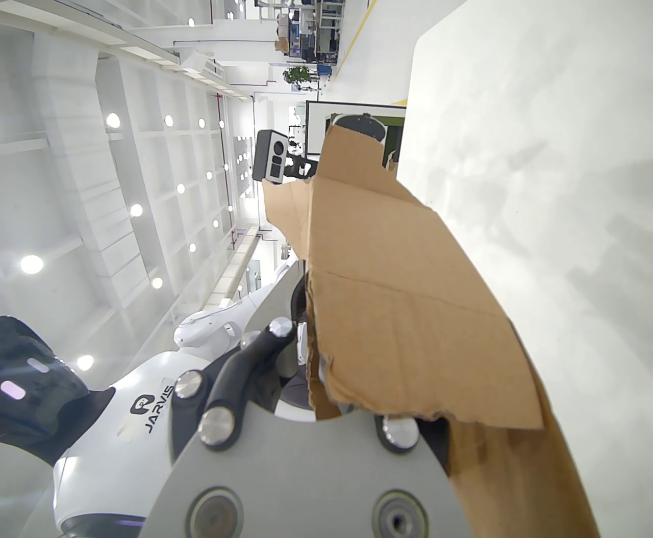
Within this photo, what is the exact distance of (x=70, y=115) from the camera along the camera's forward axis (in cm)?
322.3

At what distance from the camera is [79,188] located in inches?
135.76

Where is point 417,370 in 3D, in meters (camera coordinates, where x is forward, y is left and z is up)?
(0.065, -0.027, -0.032)

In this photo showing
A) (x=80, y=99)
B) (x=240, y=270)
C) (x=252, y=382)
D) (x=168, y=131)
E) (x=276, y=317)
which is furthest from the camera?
(x=240, y=270)

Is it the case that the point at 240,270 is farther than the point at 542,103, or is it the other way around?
the point at 240,270

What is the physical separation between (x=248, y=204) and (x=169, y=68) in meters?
3.664

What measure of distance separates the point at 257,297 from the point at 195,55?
6214 mm

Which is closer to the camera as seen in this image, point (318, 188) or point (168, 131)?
point (318, 188)

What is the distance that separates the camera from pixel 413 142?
57.0 centimetres

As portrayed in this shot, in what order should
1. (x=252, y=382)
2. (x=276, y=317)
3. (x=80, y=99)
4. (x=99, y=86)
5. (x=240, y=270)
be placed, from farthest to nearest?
(x=240, y=270)
(x=99, y=86)
(x=80, y=99)
(x=276, y=317)
(x=252, y=382)

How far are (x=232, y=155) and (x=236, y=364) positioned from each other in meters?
8.210

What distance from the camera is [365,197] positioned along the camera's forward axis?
0.400ft

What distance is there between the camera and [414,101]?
1.818 ft

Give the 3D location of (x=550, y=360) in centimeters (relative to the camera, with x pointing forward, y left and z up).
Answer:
(24.8, -25.7, -11.8)

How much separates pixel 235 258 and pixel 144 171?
3175 millimetres

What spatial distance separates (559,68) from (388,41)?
2.915m

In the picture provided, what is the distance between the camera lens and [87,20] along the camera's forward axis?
8.806 feet

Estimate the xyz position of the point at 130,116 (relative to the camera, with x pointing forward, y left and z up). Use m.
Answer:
(4.126, 3.429, 2.508)

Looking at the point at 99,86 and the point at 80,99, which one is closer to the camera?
the point at 80,99

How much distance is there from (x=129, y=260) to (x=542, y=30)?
5.616m

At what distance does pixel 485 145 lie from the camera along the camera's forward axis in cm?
34.4

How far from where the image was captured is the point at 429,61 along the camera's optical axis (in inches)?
18.84

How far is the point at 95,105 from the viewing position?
359.0 cm
